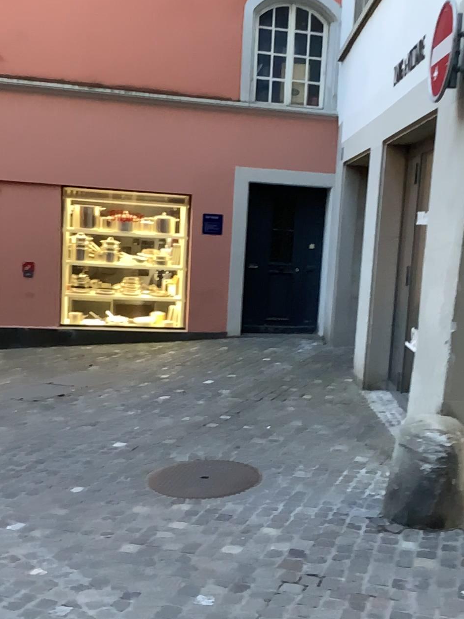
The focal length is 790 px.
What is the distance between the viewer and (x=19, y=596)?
329cm

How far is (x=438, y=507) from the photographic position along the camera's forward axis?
4.07m

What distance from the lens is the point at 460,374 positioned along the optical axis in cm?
429

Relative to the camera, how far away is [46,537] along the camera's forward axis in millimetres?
3961

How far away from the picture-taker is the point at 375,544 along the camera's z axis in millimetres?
3861

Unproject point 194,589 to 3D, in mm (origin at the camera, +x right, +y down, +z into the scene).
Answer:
(-161, 1198, 3388)

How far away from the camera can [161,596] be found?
3313 millimetres

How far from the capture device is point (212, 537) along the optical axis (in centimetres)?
397

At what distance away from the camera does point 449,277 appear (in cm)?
425

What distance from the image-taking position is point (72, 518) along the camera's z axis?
4.23 metres
